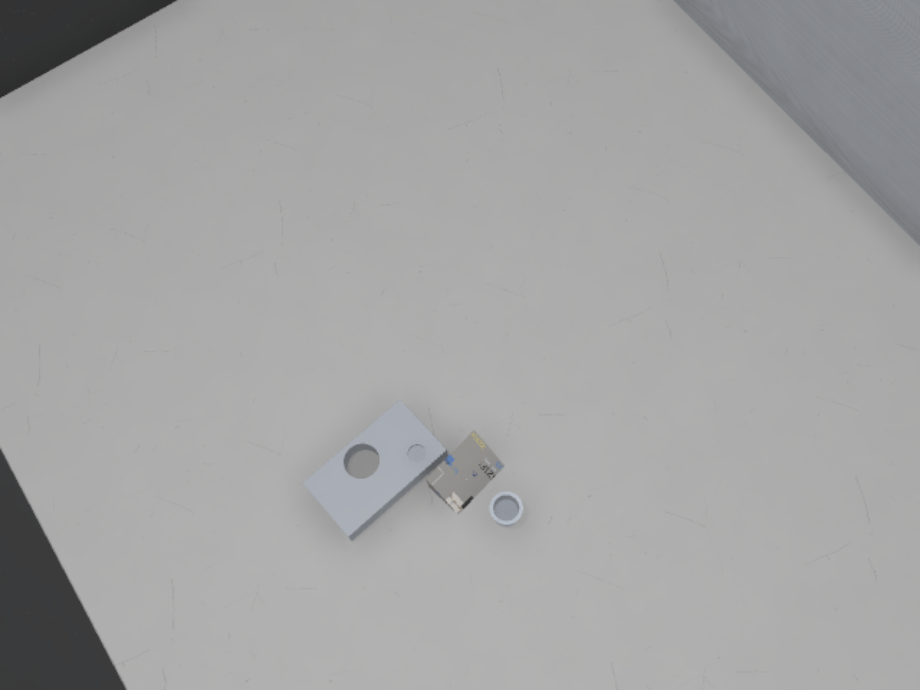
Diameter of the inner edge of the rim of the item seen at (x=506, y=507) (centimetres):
2.8
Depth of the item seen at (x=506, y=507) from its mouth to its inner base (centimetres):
1.6
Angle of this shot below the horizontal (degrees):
68
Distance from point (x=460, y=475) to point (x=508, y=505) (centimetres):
6.1
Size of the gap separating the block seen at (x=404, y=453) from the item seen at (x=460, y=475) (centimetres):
0.8
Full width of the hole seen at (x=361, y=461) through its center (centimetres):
4.0
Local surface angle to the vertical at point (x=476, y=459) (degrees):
52
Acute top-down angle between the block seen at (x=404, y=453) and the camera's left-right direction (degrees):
42
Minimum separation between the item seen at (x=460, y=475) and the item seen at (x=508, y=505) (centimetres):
2.0
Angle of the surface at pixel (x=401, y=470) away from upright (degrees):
90
